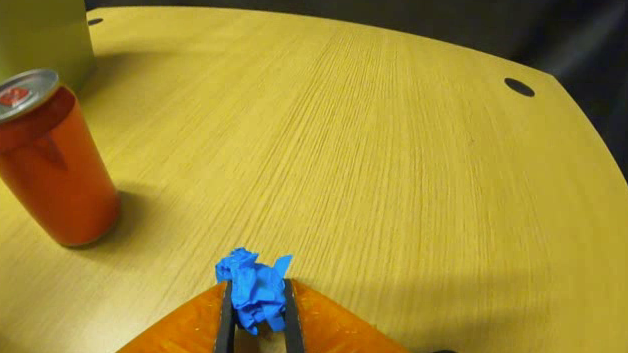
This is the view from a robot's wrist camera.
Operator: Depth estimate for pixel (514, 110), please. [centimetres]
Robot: 38.1 cm from the camera.
